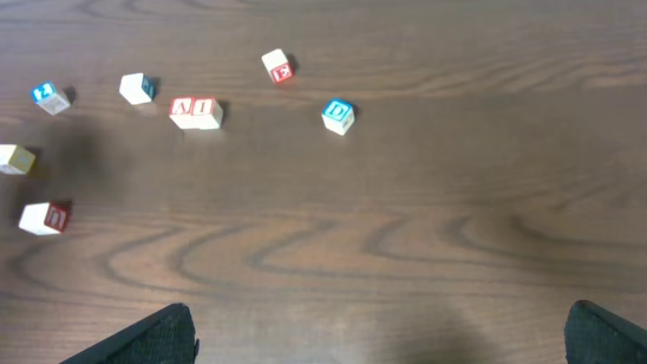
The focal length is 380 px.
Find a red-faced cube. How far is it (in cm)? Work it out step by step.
Location: (45, 215)
Opposite edges: (44, 203), (44, 234)
Size in pixels = 234 - 203 = 31 px
Actual size ~ 3.9 cm
Distance from the camera = focal length * actual size / size in pixels = 380 * 3.9 / 31 = 47.8 cm
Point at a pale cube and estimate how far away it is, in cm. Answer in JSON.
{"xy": [21, 156], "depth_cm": 52.0}
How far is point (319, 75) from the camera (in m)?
0.562
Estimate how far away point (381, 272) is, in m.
0.432
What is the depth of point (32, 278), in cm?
46.2
